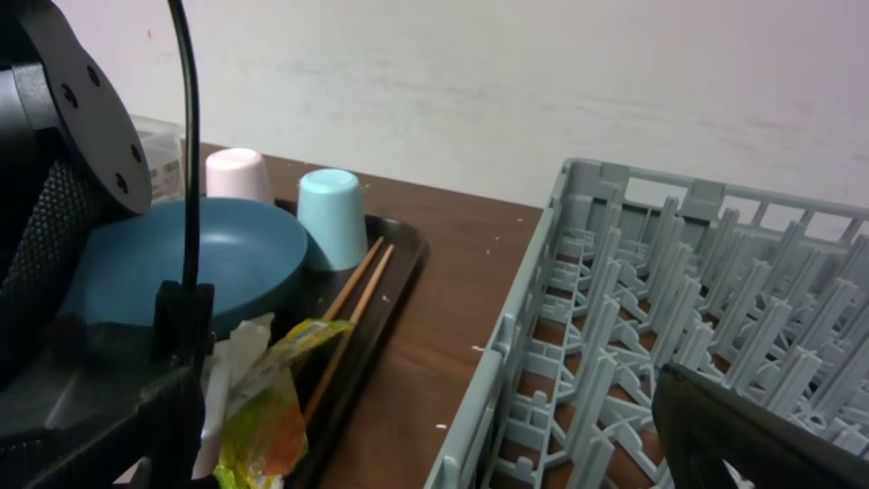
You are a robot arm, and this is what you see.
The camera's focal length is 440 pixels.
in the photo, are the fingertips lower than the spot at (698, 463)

nope

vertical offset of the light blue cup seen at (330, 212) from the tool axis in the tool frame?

2.8 inches down

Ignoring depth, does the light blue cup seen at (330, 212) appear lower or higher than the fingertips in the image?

higher

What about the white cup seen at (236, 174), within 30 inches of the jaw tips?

yep

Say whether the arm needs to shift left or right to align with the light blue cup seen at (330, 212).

left

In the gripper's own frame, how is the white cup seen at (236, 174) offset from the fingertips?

7.7 inches left, 2.0 inches down, 14.0 inches forward

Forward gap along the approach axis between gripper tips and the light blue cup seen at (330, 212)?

12.1 inches

